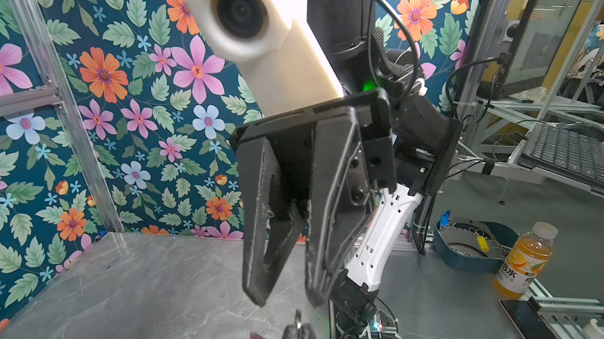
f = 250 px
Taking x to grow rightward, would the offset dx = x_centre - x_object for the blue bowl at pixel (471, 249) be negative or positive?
negative
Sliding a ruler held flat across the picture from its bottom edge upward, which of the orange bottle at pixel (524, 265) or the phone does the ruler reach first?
the phone
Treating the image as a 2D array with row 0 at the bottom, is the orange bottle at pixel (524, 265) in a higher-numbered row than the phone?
yes
